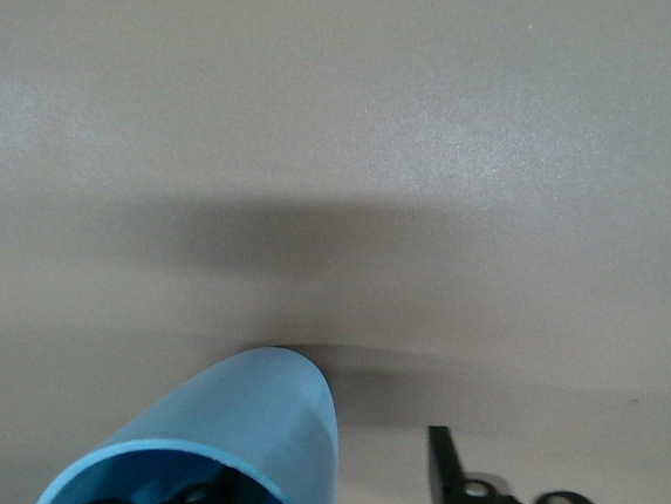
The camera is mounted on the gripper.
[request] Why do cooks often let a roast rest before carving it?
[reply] Resting helps the meat keep more of its juices when it is cut.
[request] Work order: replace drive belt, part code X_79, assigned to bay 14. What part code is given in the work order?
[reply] The part code is X_79.
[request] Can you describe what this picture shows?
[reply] A light blue, hollow, cup-like object and a black piece of hardware with screws appear at the bottom edge, in front of a plain greyish-beige surface with soft shadows.
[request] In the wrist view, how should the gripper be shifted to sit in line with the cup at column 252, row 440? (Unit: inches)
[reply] Left 0.9 in / up 0.8 in.
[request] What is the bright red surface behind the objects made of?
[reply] The surface isn't red but a plain greyish beige, and its material can't be told for sure.
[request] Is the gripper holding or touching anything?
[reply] It seems to have a black finger inside the open end of a blue cup-like object, though whether it is gripping it firmly isn't clear.
